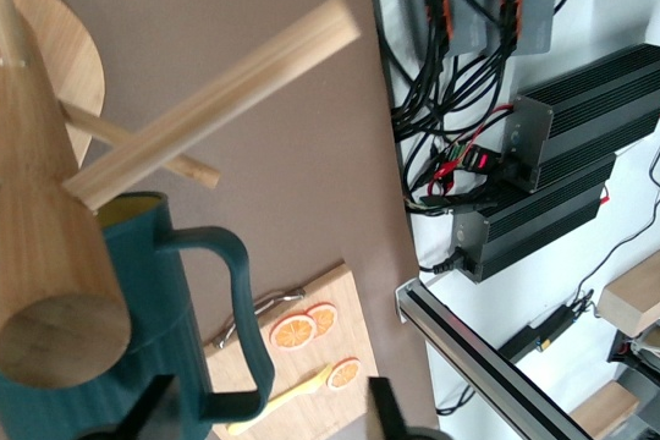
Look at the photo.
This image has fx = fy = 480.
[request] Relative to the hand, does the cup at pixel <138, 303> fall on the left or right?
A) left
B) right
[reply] A
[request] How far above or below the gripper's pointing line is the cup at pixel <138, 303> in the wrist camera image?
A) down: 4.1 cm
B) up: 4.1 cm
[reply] B
